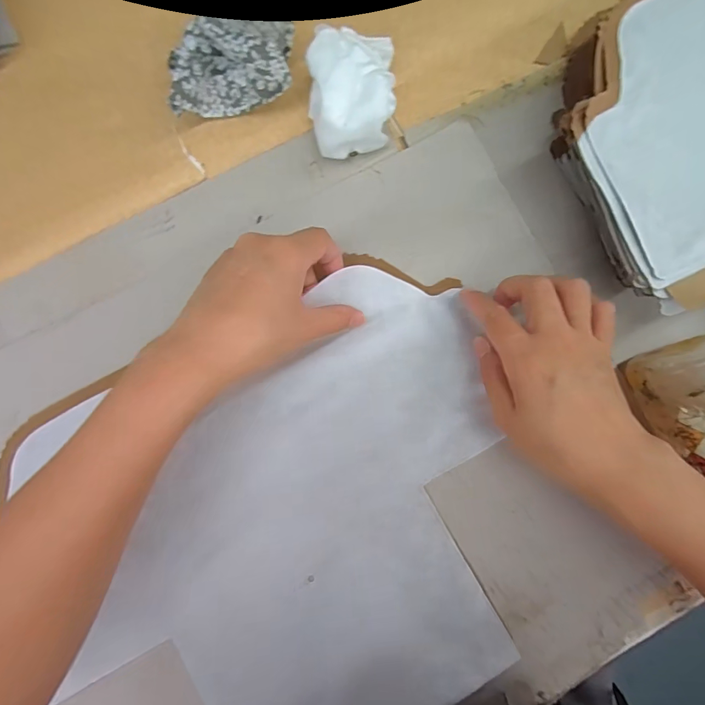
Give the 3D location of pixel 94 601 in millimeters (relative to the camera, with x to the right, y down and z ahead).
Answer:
(-140, 135, 221)

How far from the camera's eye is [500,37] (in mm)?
348

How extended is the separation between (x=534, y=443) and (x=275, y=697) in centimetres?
24.6

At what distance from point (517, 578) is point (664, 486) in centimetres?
12.2

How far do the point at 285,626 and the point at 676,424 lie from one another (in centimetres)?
29.9

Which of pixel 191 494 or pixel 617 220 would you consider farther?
pixel 191 494

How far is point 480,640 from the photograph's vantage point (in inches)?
11.02

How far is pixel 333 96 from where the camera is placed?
0.29m

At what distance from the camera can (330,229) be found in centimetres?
33.0

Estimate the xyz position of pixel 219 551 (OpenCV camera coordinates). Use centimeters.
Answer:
(-9.7, 14.5, 29.8)

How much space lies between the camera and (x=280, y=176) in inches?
13.26

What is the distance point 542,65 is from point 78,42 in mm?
388

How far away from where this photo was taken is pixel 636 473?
0.753 ft

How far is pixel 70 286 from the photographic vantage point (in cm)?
31.2

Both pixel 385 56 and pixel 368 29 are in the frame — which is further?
pixel 368 29

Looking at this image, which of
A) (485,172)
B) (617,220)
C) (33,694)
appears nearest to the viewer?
(33,694)

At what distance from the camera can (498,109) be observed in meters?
0.34

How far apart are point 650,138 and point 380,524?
0.32m

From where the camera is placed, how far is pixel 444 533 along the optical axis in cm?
29.7

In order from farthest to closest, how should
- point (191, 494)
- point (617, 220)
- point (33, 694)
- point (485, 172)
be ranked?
point (485, 172) > point (191, 494) > point (617, 220) > point (33, 694)

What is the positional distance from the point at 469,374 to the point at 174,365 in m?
0.21

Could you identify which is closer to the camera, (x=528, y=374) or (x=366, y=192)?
(x=528, y=374)

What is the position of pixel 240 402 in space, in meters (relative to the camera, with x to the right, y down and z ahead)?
(-0.083, 0.037, 0.302)
